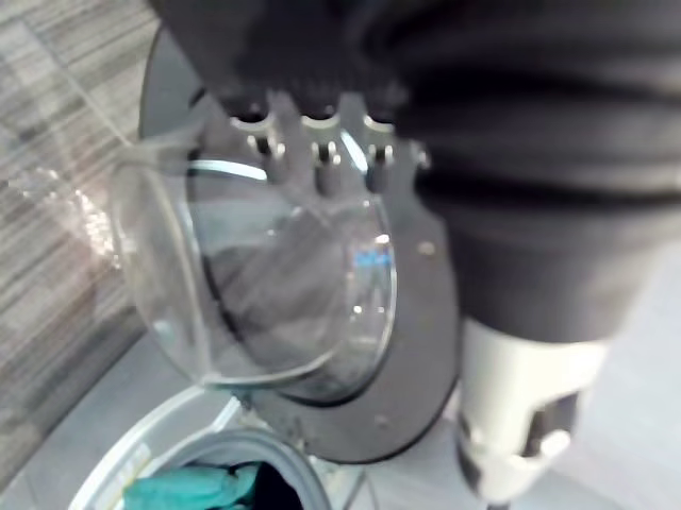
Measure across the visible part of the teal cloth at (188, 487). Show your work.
Actual size ≈ 15.6 cm
Edge pixels: (129, 487), (252, 487)
Size in pixels = 252 − 129 = 123 px
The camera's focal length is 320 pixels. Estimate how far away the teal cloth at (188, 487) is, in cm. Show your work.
Distance from the camera = focal length × actual size / size in pixels = 320 × 15.6 / 123 = 40.6 cm
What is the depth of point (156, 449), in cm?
44.0
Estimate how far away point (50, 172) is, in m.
0.50
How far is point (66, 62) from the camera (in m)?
0.49
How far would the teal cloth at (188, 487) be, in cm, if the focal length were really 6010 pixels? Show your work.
Distance from the camera = focal length × actual size / size in pixels = 6010 × 15.6 / 123 = 762.2 cm
